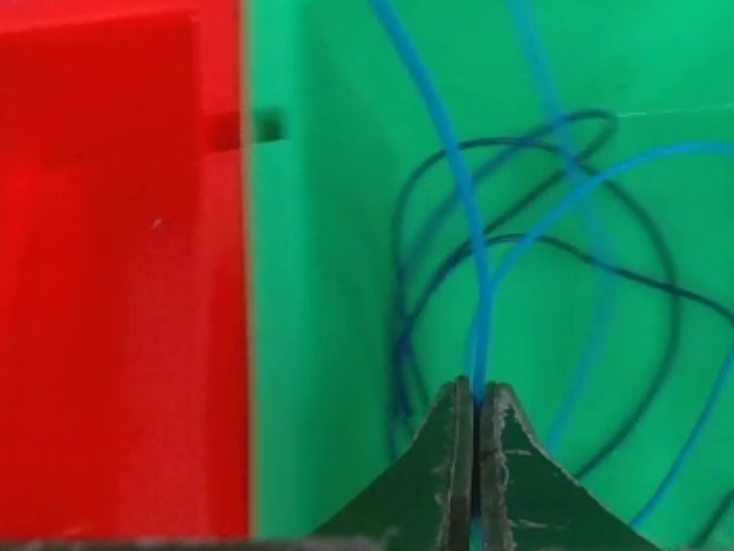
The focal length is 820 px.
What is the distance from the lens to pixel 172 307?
240 millimetres

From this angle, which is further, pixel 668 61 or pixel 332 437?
pixel 668 61

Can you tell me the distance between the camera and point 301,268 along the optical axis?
5.89 inches

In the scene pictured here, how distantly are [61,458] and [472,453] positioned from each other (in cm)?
16.8

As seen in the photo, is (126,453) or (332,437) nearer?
(332,437)

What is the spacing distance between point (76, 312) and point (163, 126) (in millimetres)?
65

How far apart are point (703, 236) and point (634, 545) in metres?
0.148

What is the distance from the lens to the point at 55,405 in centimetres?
24.4

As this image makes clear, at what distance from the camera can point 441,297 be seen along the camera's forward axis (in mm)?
216

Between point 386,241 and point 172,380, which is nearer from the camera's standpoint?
point 386,241

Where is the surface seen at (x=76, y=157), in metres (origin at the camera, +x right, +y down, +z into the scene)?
(-0.080, -0.033, 0.243)

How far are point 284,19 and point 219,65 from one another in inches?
0.59

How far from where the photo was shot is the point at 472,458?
0.106 meters

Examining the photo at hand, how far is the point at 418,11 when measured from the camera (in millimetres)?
162

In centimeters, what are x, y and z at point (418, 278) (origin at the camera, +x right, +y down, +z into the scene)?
(1.4, 0.1, 21.7)

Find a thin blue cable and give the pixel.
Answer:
(476, 238)

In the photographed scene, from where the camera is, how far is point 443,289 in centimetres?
21.6

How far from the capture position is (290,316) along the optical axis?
148 millimetres

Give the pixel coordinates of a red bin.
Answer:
(21, 259)
